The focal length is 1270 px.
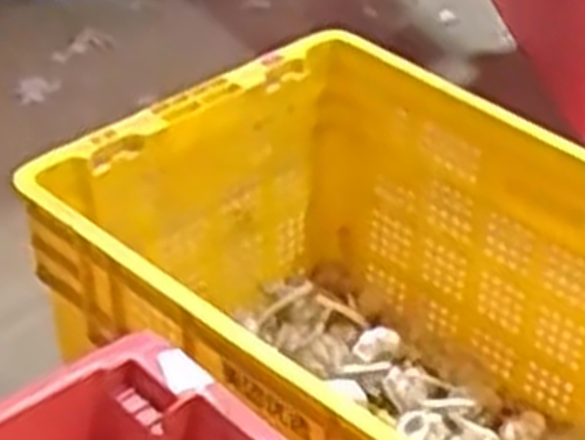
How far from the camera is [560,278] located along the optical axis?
1239mm

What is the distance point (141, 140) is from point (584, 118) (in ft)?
2.698

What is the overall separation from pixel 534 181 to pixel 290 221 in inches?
11.15

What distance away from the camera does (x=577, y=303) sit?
1236 mm

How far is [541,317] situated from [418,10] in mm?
830

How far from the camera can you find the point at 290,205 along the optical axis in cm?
133.4

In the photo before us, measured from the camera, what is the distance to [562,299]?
1246 mm

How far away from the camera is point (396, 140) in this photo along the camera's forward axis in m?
1.295

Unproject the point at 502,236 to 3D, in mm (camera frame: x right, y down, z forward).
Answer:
(213, 17, 1271)

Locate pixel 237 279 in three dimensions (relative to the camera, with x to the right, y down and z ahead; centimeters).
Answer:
(-5.6, 6.2, 133.0)

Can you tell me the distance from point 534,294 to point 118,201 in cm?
42.5

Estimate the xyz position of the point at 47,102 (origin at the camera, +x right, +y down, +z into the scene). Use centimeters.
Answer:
(-33.2, -16.0, 178.5)

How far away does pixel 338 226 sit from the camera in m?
1.383

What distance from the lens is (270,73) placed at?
1.249 m

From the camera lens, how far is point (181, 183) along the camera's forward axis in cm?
120.9

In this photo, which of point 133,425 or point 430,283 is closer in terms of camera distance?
point 133,425

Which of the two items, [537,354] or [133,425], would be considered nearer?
[133,425]

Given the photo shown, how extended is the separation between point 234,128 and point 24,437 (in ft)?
1.433

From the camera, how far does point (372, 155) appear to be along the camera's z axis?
1316 mm
